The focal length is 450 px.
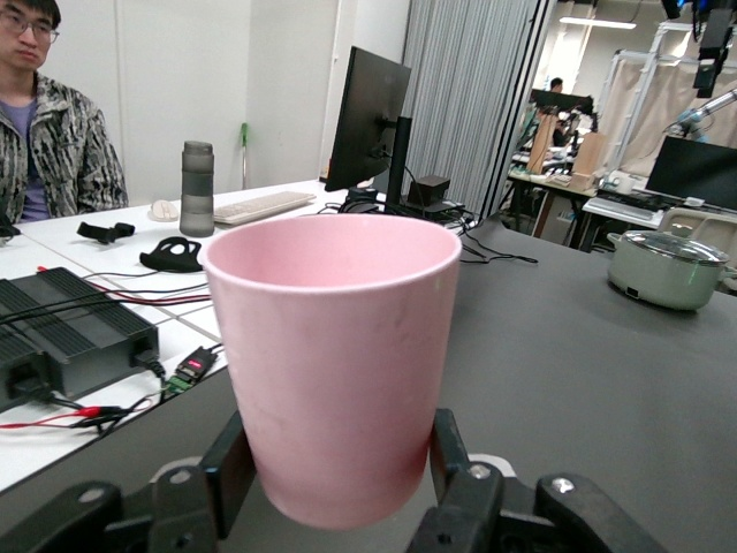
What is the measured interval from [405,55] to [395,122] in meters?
1.786

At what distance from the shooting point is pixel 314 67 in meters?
2.412

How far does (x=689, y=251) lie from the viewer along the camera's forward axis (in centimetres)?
105.7

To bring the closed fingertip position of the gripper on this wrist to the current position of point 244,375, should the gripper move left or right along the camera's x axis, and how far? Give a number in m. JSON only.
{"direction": "left", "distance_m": 0.021}

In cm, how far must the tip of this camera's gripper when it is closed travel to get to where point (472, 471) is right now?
6.3

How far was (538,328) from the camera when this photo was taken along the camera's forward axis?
0.883 m

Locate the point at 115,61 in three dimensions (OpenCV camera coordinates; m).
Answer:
(-1.154, -0.986, 1.986)

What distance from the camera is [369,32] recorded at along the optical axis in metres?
2.378

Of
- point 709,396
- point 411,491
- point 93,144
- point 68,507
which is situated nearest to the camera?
point 68,507

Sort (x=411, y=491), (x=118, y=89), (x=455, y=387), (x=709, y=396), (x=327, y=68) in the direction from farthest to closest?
(x=327, y=68)
(x=118, y=89)
(x=709, y=396)
(x=455, y=387)
(x=411, y=491)

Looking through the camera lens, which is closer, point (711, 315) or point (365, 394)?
point (365, 394)

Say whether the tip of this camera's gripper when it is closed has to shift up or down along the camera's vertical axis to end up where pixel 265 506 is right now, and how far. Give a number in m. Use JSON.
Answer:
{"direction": "down", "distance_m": 0.156}

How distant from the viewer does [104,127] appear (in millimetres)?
1423

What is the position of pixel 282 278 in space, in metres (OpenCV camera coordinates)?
(-0.030, -0.001, 0.149)

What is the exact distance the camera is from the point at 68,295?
2.018 ft

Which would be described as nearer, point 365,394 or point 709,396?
point 365,394

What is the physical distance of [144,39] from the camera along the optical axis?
2.069 meters

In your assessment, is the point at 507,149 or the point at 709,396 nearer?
the point at 709,396

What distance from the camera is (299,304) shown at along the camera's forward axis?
0.091 meters

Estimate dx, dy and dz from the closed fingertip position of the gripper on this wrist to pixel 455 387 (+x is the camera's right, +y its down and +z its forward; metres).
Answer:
(0.133, 0.095, 0.495)

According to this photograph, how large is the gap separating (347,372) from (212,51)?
9.049 ft

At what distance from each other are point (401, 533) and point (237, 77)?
8.908ft

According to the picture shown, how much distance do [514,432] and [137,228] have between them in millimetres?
922

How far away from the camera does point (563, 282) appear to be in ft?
3.775

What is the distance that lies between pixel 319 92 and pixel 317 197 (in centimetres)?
115.0

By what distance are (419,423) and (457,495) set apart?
0.023 metres

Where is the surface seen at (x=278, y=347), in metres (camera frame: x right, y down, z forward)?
(-0.021, 0.014, 0.097)
